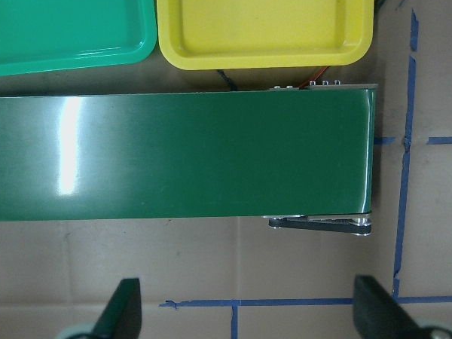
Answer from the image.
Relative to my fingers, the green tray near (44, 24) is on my left.
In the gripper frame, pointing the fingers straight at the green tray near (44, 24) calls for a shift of 9.4 inches left and 8.0 inches up.
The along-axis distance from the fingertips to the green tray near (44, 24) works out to 12.3 inches.
